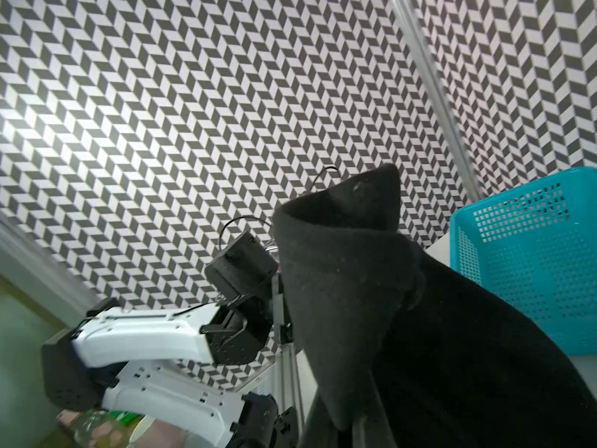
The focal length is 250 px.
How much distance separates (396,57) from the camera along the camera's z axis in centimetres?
61.8

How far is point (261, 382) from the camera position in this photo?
2.291 feet

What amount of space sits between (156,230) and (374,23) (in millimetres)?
697

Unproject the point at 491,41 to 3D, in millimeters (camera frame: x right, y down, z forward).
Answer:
(379, -335, 466)

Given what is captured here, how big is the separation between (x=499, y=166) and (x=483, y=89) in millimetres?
191

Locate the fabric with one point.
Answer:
[379, 310]

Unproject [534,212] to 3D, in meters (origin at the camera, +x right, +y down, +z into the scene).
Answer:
(0.511, -0.023, 0.498)

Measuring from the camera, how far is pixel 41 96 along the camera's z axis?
546 mm

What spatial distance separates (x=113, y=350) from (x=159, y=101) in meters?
0.457

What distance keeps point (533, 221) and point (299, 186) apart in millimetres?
542

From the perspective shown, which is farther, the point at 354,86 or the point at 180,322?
the point at 354,86

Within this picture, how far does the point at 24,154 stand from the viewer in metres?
0.566

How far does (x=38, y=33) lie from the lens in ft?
1.726

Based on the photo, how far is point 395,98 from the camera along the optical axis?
25.33 inches

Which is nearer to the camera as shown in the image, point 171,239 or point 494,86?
point 494,86

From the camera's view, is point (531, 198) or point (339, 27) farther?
point (339, 27)

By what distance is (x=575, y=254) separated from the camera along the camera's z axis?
1.365 ft

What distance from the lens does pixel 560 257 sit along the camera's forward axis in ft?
1.408
